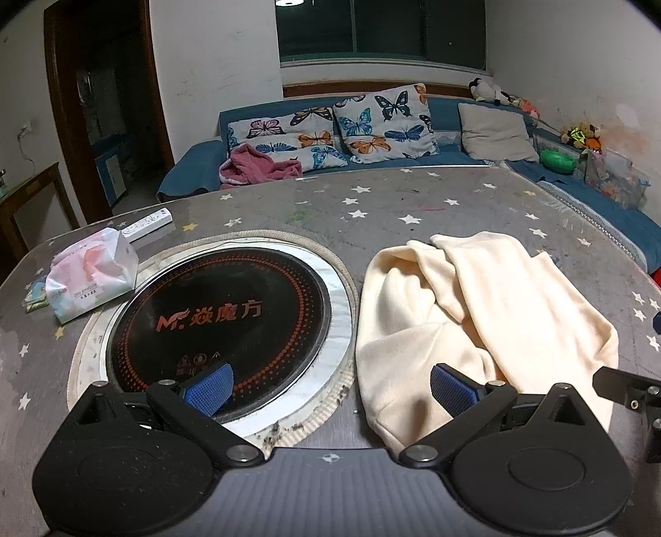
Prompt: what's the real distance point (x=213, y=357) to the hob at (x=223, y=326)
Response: My estimate is 38 mm.

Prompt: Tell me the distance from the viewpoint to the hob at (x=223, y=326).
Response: 273 mm from the camera.

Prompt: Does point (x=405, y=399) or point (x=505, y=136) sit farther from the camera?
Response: Point (x=505, y=136) is further away.

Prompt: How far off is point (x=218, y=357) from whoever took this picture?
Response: The depth is 243 mm.

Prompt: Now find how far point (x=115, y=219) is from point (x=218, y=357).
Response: I'd say 476 mm.

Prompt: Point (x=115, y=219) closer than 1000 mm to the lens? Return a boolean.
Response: True

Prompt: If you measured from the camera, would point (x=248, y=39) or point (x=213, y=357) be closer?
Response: Point (x=213, y=357), by the look of it.

